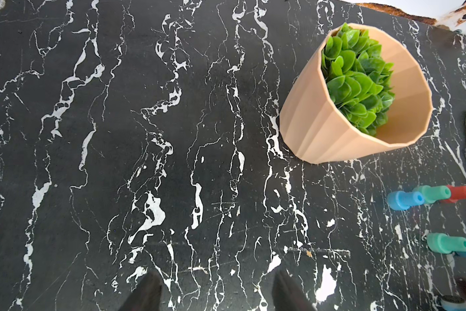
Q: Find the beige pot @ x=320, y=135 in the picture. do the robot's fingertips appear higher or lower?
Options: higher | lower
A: lower
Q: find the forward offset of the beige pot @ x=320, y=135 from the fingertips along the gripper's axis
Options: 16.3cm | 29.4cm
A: 16.3cm
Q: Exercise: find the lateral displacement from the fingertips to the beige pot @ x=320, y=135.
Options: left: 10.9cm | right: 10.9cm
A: right: 10.9cm
